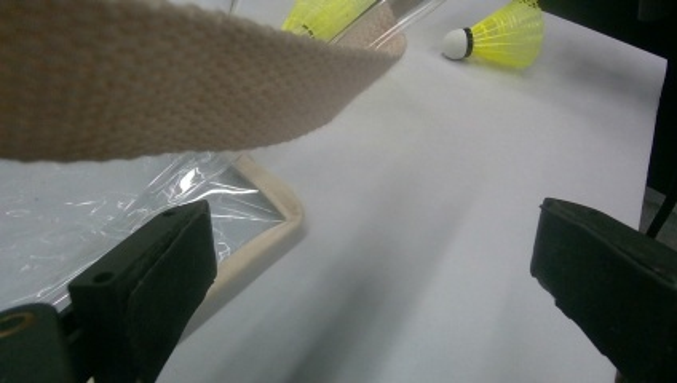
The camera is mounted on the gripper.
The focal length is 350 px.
**Which is the more distant of the surface at <447, 130> and the surface at <371, 291>? Answer in a sentence.**
Between the surface at <371, 291> and the surface at <447, 130>, the one that lies farther from the camera is the surface at <447, 130>.

**Which is the more distant of the surface at <462, 165> and the surface at <505, 18>? Answer in a sentence.**
Between the surface at <505, 18> and the surface at <462, 165>, the one that lies farther from the camera is the surface at <505, 18>.

**Which is the more distant of the surface at <510, 59> and the surface at <435, 224>? Answer in a sentence.**
Between the surface at <435, 224> and the surface at <510, 59>, the one that lies farther from the camera is the surface at <510, 59>.

**How far do you reckon the surface at <462, 165> is from the surface at <435, 224>? Answer in a sentence.**
The 3D distance between the surface at <462, 165> and the surface at <435, 224> comes to 6.0 centimeters.

**How far from the camera would you say the surface at <344, 35> is? Answer in a sentence.**
The estimated depth of the surface at <344, 35> from the camera is 11.5 centimeters.

**Using depth, how far is the surface at <510, 59> from the surface at <344, 35>? Answer in a sentence.**
The distance separating the surface at <510, 59> and the surface at <344, 35> is roughly 27.6 centimeters.

